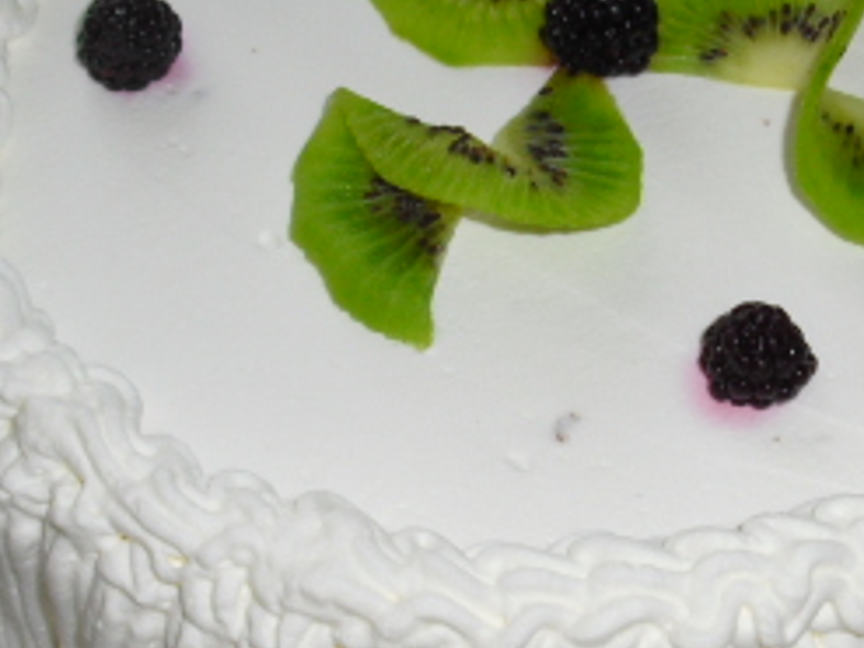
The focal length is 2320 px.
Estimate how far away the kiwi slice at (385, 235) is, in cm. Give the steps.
Edges: (338, 91), (426, 348)
Physical size ~ 4.5 cm
Apparent size = sqrt((426 - 338)**2 + (348 - 91)**2) = 272 px
Depth = focal length * physical size / apparent size = 2320 * 4.5 / 272 = 38.4 cm
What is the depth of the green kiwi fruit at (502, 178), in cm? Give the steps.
Edges: (371, 169), (641, 147)
Physical size ~ 4.6 cm
Apparent size = sqrt((641 - 371)**2 + (169 - 147)**2) = 271 px
Depth = focal length * physical size / apparent size = 2320 * 4.6 / 271 = 39.4 cm
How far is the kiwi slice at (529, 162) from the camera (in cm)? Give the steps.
Edges: (372, 170), (641, 147)
Physical size ~ 4.6 cm
Apparent size = sqrt((641 - 372)**2 + (170 - 147)**2) = 270 px
Depth = focal length * physical size / apparent size = 2320 * 4.6 / 270 = 39.5 cm
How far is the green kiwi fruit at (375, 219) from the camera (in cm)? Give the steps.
Edges: (338, 91), (426, 348)
Physical size ~ 4.5 cm
Apparent size = sqrt((426 - 338)**2 + (348 - 91)**2) = 272 px
Depth = focal length * physical size / apparent size = 2320 * 4.5 / 272 = 38.4 cm
